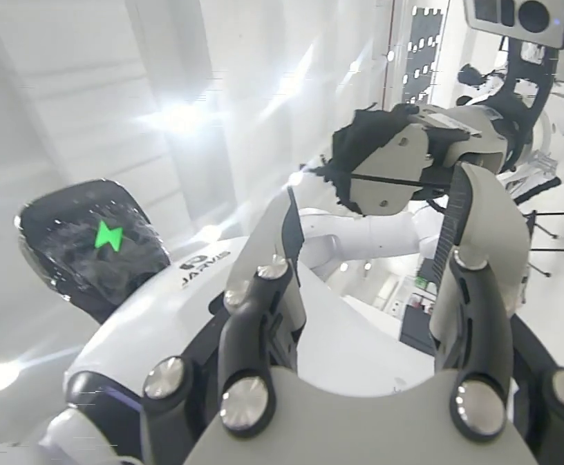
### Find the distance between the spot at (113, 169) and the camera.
4.395 m.

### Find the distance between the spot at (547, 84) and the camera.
0.154 m.

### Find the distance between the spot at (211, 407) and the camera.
0.080 m.

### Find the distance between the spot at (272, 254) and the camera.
0.105 m.

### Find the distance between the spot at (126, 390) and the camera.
0.396 m.

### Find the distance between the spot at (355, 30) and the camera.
5.867 m.

